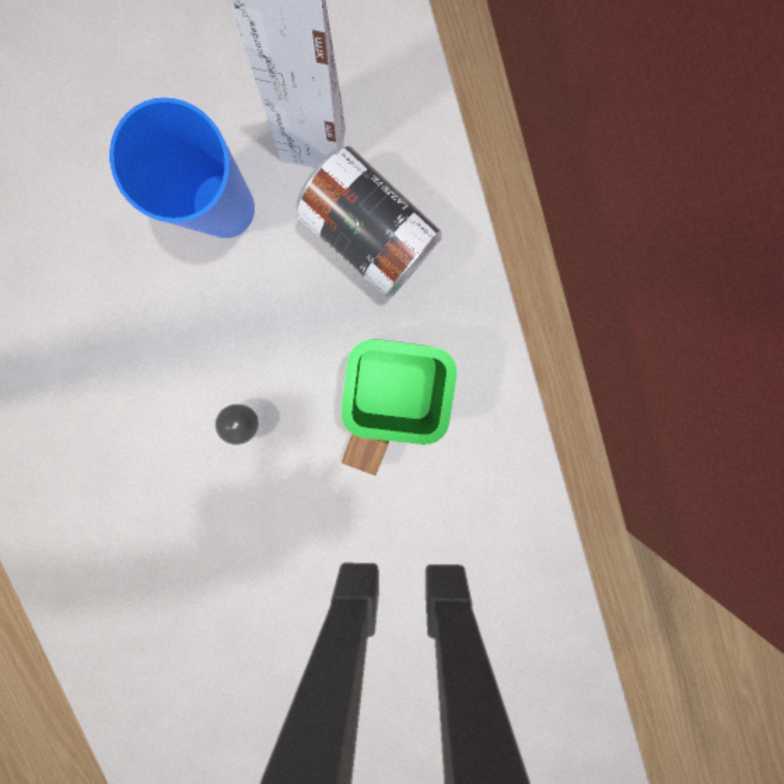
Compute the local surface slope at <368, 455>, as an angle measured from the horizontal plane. Roughly 0 deg.
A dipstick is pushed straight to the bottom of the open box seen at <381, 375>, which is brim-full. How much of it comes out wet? Roughly 71 mm.
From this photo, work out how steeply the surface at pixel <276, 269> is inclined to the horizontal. Roughly 0 deg.
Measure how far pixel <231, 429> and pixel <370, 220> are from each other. Roughly 220 mm.
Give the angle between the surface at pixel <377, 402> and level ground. Roughly 0 deg.
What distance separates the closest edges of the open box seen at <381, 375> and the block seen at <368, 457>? Roughly 6 mm.
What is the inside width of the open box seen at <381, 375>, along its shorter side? Roughly 65 mm.
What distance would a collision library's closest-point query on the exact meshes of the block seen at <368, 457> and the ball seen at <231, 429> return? Roughly 87 mm.
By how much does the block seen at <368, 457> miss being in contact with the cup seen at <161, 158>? Roughly 208 mm.
